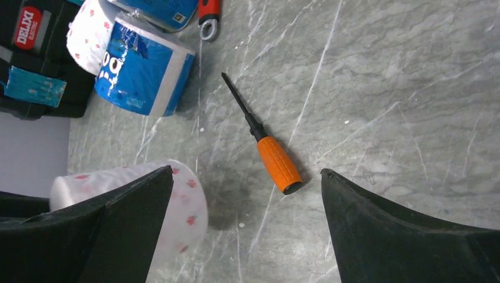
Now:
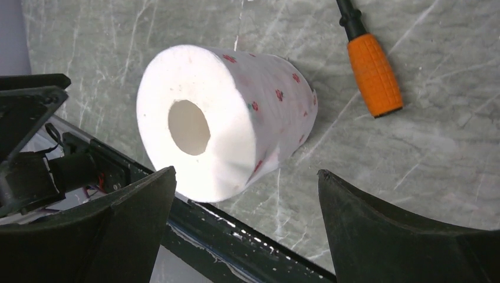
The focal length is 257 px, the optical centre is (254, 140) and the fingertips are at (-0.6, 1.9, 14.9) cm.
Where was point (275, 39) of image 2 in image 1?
[220, 153]
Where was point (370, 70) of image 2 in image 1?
[270, 160]
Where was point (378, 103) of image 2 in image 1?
[279, 182]
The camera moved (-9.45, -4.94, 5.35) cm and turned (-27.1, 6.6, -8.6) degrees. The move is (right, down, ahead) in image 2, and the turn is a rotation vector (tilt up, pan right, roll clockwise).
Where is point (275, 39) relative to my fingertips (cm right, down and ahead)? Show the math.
Match in image 1: (220, 153)
Lens distortion: small
Corrected for the turn = (220, 153) rotated by (27.1, -6.6, 8.6) degrees = (192, 15)
Shift in x = 192 − 275 = -83 px
Pixels from centre = 192 − 254 = -62 px
Depth = (focal length × move right − pixels from centre × move ahead) / shift = (257 × (-9.45) − (-62) × 5.35) / (-83) = (-2428.65 − (-331.7)) / (-83) = -2096.95 / (-83) = 25.3 cm
Right of the camera = (x − centre x) × depth / focal length = (275 − 254) × 25.3 / 257 = 2.1 cm
Down from the camera = (y − centre y) × depth / focal length = (39 − 140) × 25.3 / 257 = -9.9 cm
Offset = (right, down, depth) − fingertips = (2.1, -9.9, 25.3) − (-0.6, 1.9, 14.9) = (2.7, -11.8, 10.4) cm
Between the fingers? no
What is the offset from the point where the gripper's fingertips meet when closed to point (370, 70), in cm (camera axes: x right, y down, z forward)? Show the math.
Match in image 1: (270, 160)
Lens distortion: small
Corrected for the turn = (270, 160) rotated by (27.1, -6.6, 8.6) degrees = (246, 33)
Shift in x = 246 − 370 = -124 px
Pixels from centre = 246 − 254 = -8 px
Depth = (focal length × move right − pixels from centre × move ahead) / shift = (257 × (-9.45) − (-8) × 5.35) / (-124) = (-2428.65 − (-42.8)) / (-124) = -2385.85 / (-124) = 19.2 cm
Right of the camera = (x − centre x) × depth / focal length = (370 − 254) × 19.2 / 257 = 8.7 cm
Down from the camera = (y − centre y) × depth / focal length = (70 − 140) × 19.2 / 257 = -5.2 cm
Offset = (right, down, depth) − fingertips = (8.7, -5.2, 19.2) − (-0.6, 1.9, 14.9) = (9.3, -7.1, 4.3) cm
Between the fingers? no
